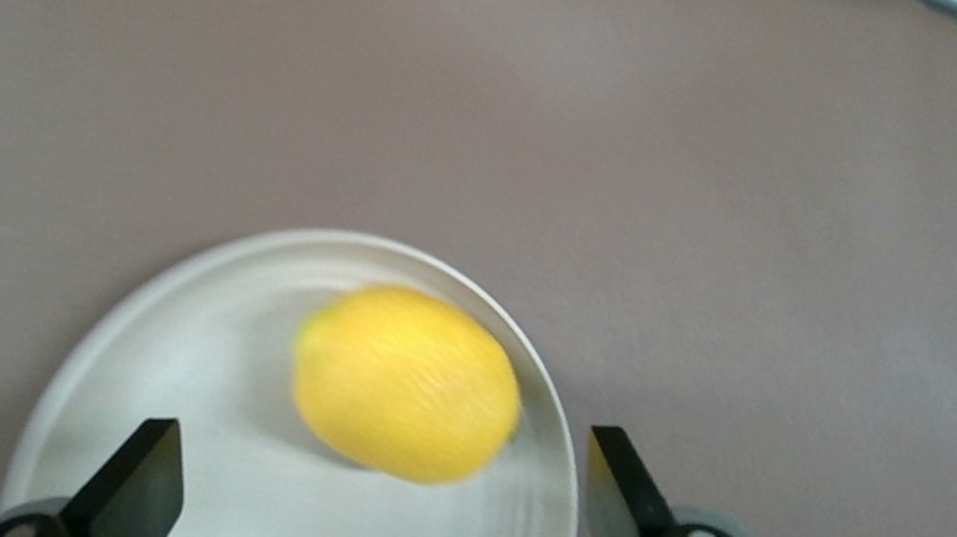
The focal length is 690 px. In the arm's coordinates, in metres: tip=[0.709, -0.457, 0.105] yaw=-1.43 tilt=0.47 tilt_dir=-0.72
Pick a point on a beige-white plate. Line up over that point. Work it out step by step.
Beige-white plate: at (299, 532)
Where the gripper would land: (336, 434)
Offset right in the picture ≈ -0.002 m
Offset up in the picture ≈ -0.038 m
Picture right, in the arm's axes = (cos(yaw), sin(yaw)) = (cos(-1.43), sin(-1.43)) = (0.140, -0.990)
Picture up, in the arm's axes = (-sin(yaw), cos(yaw)) = (0.990, 0.140)
Move = offset right · picture right + offset up · picture up = -0.002 · (0.140, -0.990) + (-0.038) · (0.990, 0.140) = (-0.038, -0.003) m
Goal = tip + move = (0.709, -0.457) + (-0.038, -0.003) = (0.671, -0.460) m
Distance to move = √((-0.038)² + (-0.003)²) = 0.038 m
Already lined up (within 0.02 m)? 0.038 ≥ 0.02, so no
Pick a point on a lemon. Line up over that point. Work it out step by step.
Lemon: at (406, 386)
Where the gripper would land: (336, 434)
Offset right in the picture ≈ 0.018 m
Offset up in the picture ≈ 0.014 m
Picture right, in the arm's axes = (cos(yaw), sin(yaw)) = (cos(-1.43), sin(-1.43)) = (0.140, -0.990)
Picture up, in the arm's axes = (-sin(yaw), cos(yaw)) = (0.990, 0.140)
Move = offset right · picture right + offset up · picture up = 0.018 · (0.140, -0.990) + 0.014 · (0.990, 0.140) = (0.016, -0.016) m
Goal = tip + move = (0.709, -0.457) + (0.016, -0.016) = (0.725, -0.473) m
Distance to move = √(0.016² + (-0.016)²) = 0.023 m
Already lined up (within 0.02 m)? 0.023 ≥ 0.02, so no
